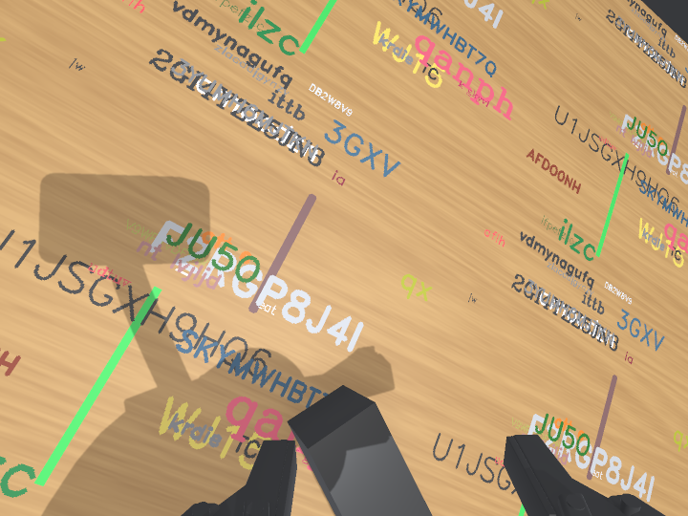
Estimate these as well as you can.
deeper of pixel (x=495, y=10) and the block seen at (x=356, y=458):
pixel (x=495, y=10)
pixel (x=558, y=288) z distance from camera:
31.0 centimetres
pixel (x=110, y=377) distance from lens:
20.4 centimetres
pixel (x=533, y=244) depth value:
30.7 centimetres
the block seen at (x=356, y=458) to pixel (x=533, y=244) straight line:
21.0 centimetres
pixel (x=327, y=112) camera depth:
26.2 centimetres
which nearer pixel (x=133, y=296) or pixel (x=318, y=152):
pixel (x=133, y=296)
